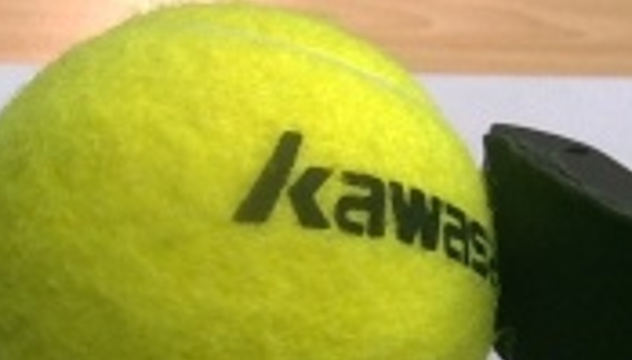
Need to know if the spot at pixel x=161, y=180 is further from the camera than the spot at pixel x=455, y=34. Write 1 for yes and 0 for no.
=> 0
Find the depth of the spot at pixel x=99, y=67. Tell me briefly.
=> Around 7.3 centimetres.
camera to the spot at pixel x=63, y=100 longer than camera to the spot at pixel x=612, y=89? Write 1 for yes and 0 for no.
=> 0
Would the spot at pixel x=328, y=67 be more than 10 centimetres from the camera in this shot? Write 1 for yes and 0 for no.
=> 0
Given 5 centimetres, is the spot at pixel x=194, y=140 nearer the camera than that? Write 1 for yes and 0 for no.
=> 0
